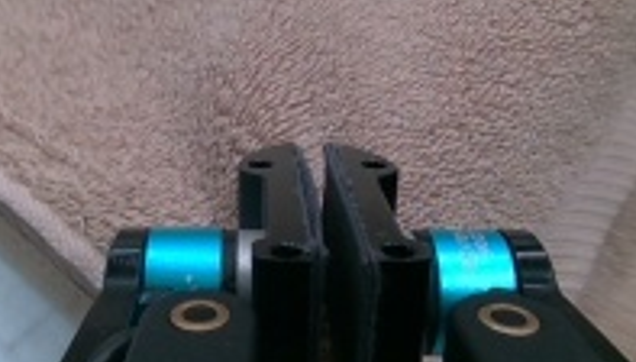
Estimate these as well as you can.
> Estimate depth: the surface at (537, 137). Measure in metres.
It's about 0.177 m away.
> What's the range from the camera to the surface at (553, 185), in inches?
Approximately 6.8 in.
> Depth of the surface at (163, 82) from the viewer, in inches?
Depth: 6.9 in.
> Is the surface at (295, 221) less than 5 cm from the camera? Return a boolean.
False
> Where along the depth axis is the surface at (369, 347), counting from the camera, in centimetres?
Its depth is about 8.2 cm.
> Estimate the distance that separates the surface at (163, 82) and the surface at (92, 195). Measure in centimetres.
approx 3.8 cm
